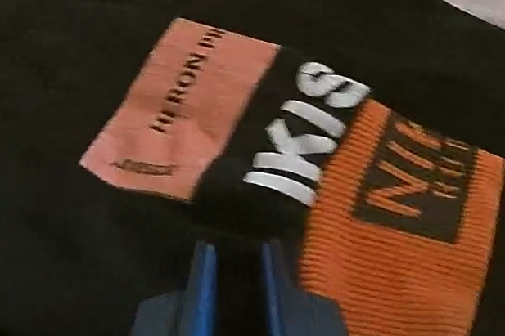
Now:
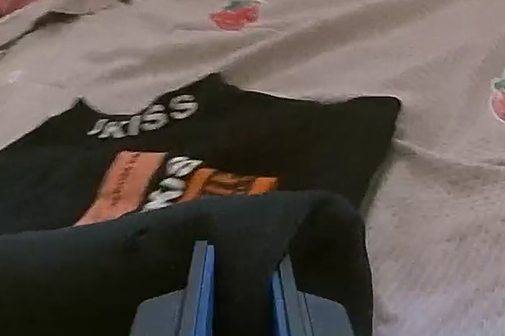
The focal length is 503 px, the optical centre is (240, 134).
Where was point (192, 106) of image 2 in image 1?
out of view
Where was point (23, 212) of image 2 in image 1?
out of view
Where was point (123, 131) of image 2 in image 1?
out of view
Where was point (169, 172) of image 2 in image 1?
[306, 90]
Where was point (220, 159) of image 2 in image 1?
[389, 91]
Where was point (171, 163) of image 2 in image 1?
[307, 72]
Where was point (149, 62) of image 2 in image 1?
out of view
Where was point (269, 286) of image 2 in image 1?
on the gripper
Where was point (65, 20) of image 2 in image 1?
out of view
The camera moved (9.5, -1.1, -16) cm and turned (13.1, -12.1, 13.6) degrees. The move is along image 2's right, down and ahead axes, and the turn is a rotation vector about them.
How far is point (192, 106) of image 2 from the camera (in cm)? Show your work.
Match in image 1: out of view, so can't triangulate
Depth: about 37.6 cm
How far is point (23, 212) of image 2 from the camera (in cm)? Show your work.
Match in image 1: out of view, so can't triangulate
Depth: about 33.5 cm
